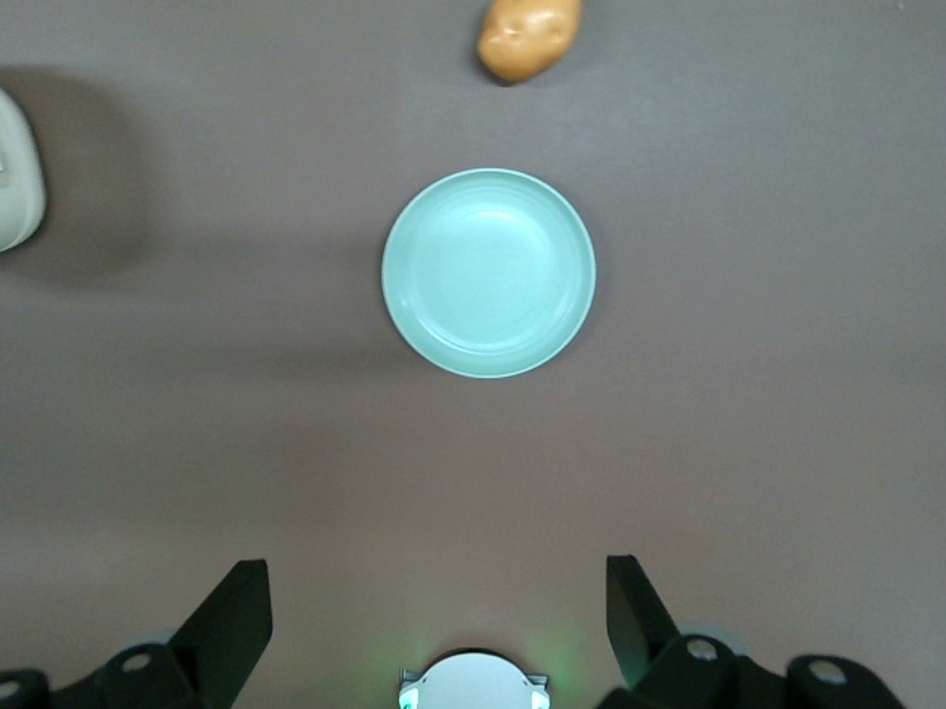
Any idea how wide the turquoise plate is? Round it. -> ~20cm
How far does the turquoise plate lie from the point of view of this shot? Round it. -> ~54cm
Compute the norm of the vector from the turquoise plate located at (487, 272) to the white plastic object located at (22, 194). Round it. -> ~41cm
